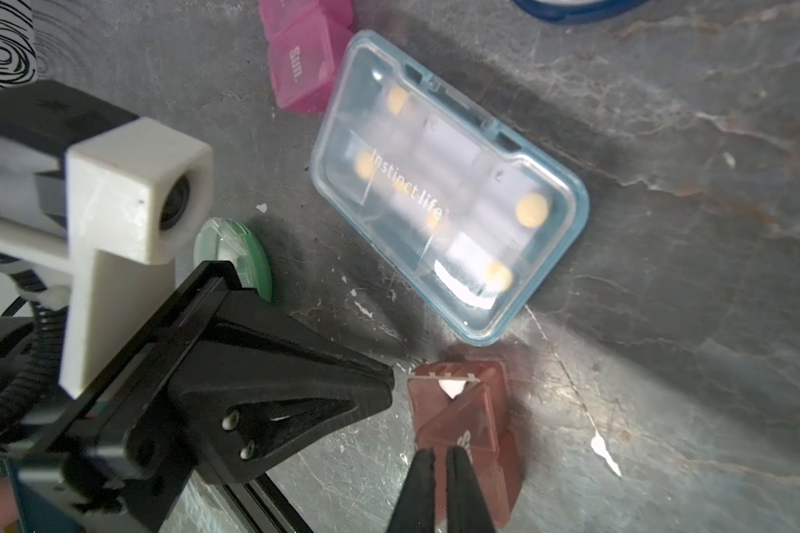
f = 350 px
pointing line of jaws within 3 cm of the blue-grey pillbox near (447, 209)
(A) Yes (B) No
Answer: (B) No
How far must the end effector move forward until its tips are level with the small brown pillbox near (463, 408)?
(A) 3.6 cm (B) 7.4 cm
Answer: (A) 3.6 cm
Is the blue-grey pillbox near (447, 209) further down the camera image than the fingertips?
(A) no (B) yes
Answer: (A) no
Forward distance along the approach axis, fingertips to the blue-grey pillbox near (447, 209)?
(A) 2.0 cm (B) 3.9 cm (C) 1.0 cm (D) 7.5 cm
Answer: (D) 7.5 cm
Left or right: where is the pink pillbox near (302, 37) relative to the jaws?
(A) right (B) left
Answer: (B) left
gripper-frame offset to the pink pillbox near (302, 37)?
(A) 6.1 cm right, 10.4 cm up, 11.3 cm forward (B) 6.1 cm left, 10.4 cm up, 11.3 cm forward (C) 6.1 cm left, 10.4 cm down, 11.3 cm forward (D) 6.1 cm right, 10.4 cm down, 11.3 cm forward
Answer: (B) 6.1 cm left, 10.4 cm up, 11.3 cm forward
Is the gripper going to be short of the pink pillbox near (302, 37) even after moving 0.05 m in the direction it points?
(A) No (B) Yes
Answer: (B) Yes
